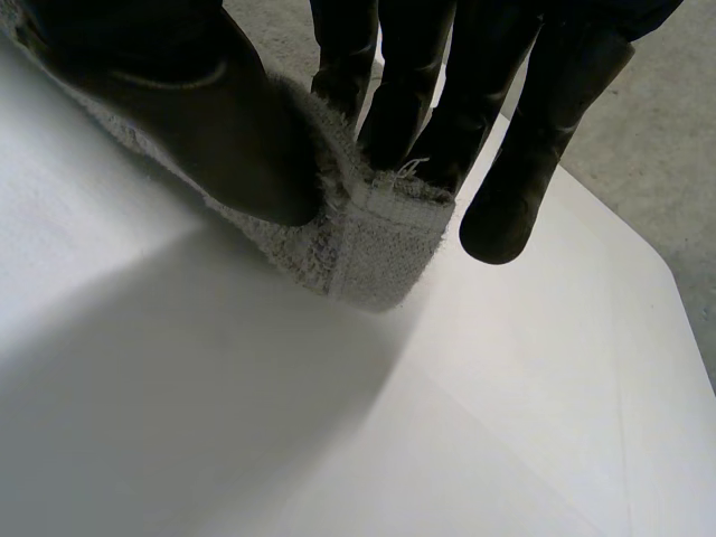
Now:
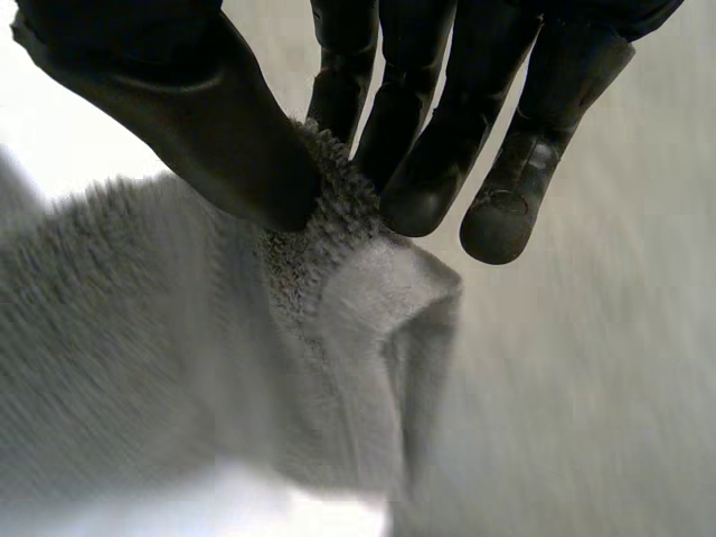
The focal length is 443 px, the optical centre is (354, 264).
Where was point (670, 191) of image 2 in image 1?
out of view
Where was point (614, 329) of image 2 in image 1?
out of view
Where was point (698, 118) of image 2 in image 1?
out of view
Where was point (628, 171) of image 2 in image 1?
out of view
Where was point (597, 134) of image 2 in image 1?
out of view
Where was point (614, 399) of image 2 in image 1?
out of view
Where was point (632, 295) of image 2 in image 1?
out of view
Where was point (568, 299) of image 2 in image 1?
out of view
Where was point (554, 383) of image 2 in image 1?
out of view
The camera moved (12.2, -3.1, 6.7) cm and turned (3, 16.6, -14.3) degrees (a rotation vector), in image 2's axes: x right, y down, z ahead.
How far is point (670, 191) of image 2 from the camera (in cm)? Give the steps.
In image 1: out of view, so can't triangulate
Estimated depth ≈ 50.9 cm
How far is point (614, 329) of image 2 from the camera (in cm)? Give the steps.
In image 1: out of view, so can't triangulate
Estimated depth ≈ 57.1 cm
